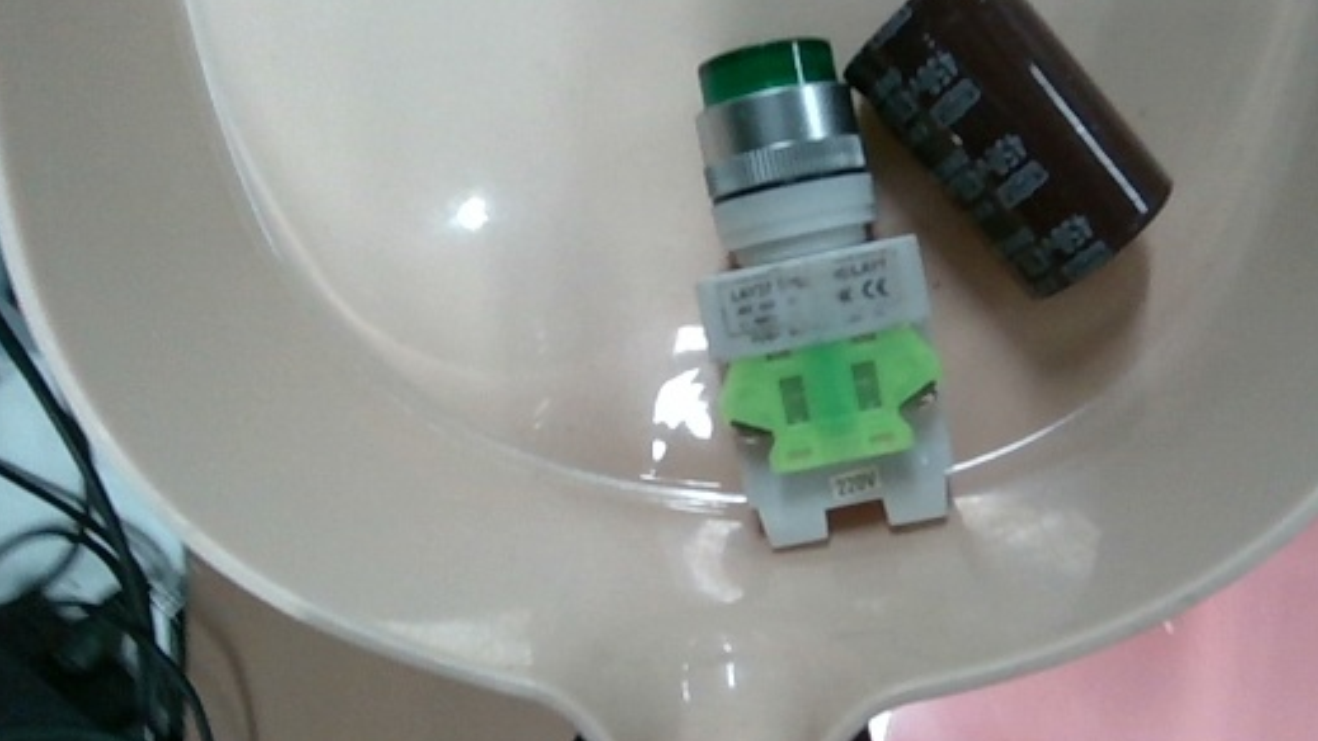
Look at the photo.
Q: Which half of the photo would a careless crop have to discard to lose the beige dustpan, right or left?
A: Left
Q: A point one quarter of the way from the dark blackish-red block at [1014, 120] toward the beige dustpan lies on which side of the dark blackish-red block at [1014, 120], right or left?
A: Left
